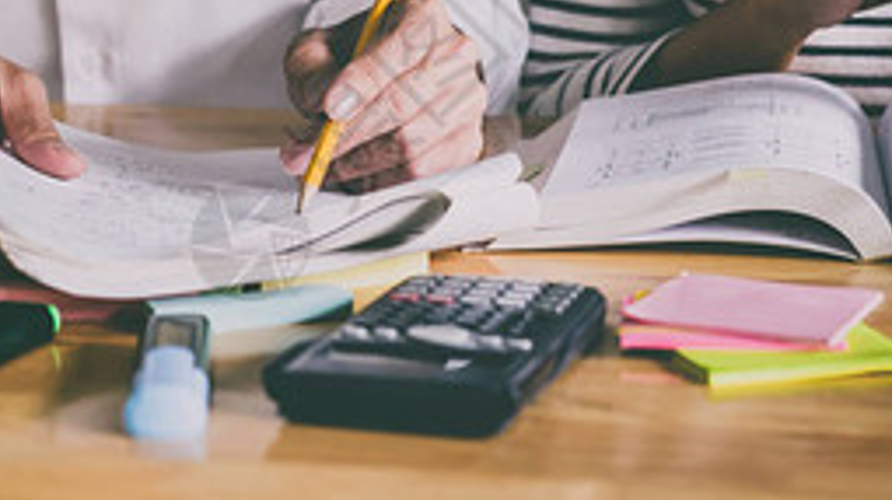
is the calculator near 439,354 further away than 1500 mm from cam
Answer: nope
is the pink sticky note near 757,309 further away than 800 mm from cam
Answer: yep
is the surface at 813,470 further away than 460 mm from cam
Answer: yep
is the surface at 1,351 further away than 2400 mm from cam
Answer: nope
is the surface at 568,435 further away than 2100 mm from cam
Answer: nope
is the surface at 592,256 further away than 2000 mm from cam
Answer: nope
